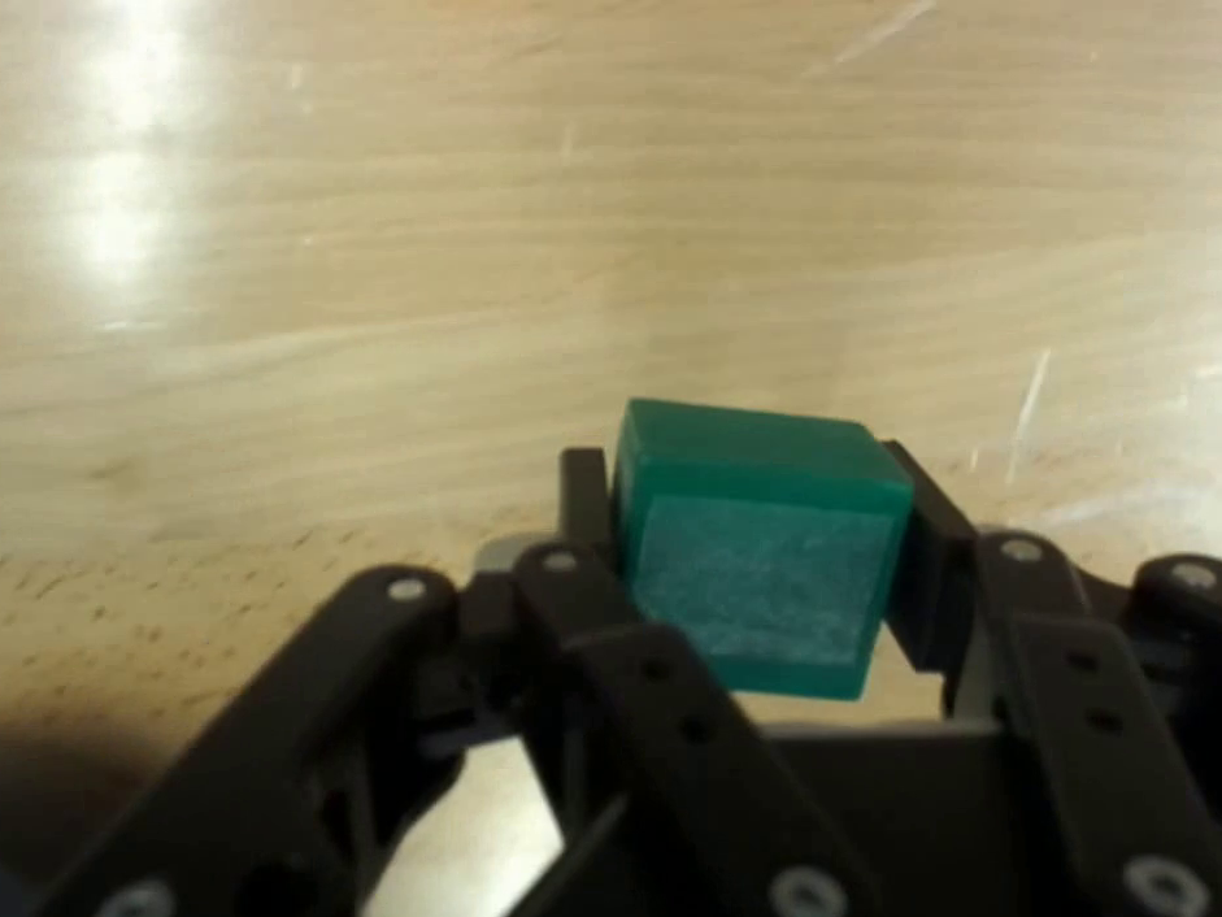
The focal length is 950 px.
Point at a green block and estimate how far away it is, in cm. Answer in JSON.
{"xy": [766, 585], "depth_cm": 14.0}
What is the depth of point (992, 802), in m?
0.085
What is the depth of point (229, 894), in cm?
7.3
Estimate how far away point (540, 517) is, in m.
0.214
